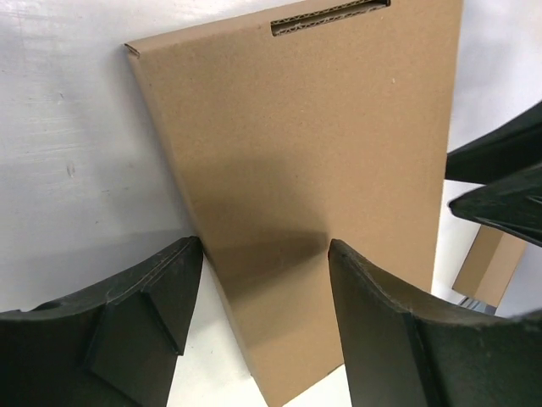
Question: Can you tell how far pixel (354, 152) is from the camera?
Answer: roughly 14.9 cm

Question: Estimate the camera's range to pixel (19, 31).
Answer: roughly 9.6 cm

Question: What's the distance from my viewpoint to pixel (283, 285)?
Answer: roughly 16.2 cm

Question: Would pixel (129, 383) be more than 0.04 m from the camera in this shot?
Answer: yes

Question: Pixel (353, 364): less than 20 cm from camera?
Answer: yes

